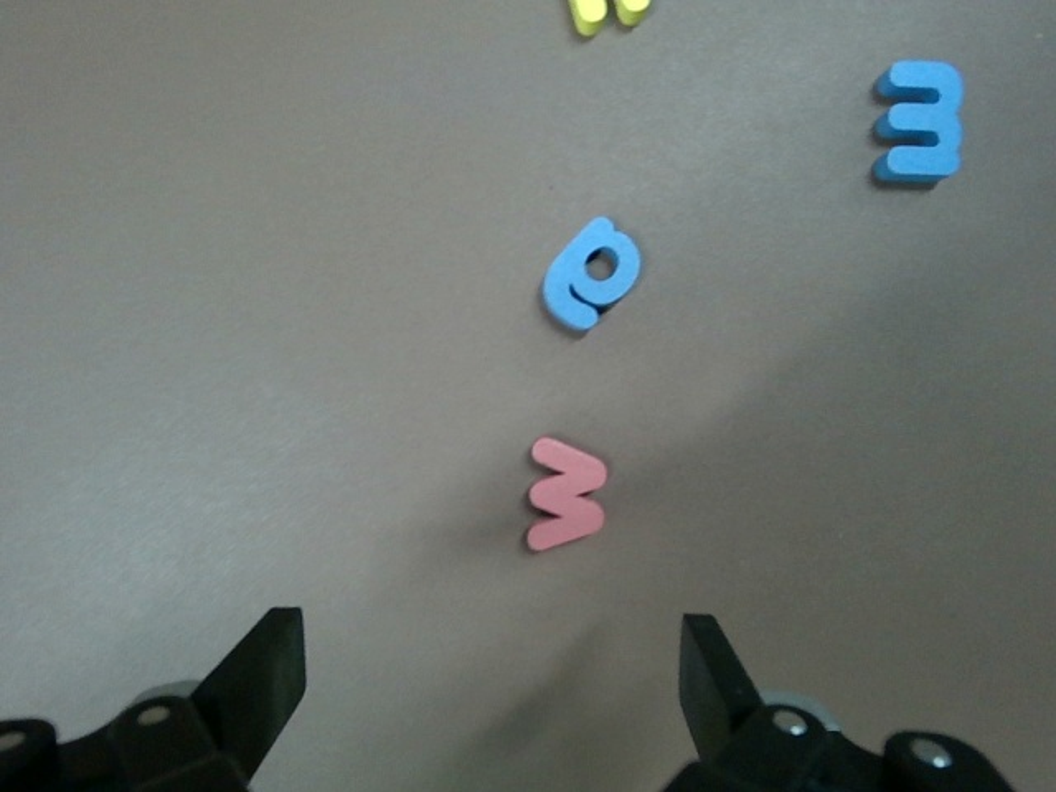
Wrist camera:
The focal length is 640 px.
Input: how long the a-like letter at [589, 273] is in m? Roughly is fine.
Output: 0.03
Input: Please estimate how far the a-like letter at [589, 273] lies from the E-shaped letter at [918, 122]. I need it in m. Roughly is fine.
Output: 0.12
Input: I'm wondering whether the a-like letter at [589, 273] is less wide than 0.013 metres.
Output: Nope.
